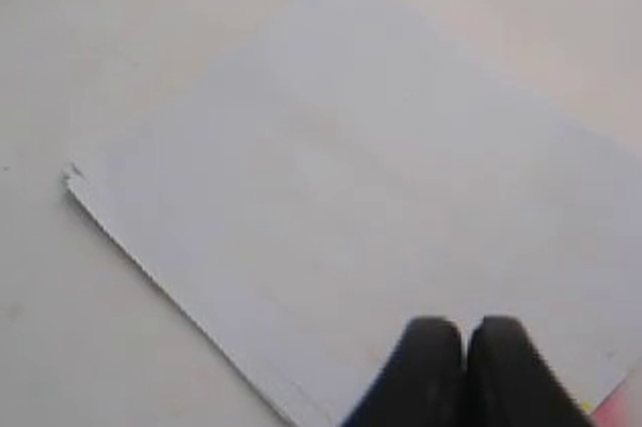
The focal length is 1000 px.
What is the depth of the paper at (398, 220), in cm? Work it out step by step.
Physical size ~ 22.6 cm
Edge pixels: (241, 370), (532, 95)
Size in the image = sqrt((532 - 241)**2 + (370 - 95)**2) = 400 px
Depth = focal length * physical size / size in the image = 1000 * 22.6 / 400 = 56.5 cm
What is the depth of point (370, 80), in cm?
60.8
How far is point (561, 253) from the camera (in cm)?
52.8
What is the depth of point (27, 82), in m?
0.64
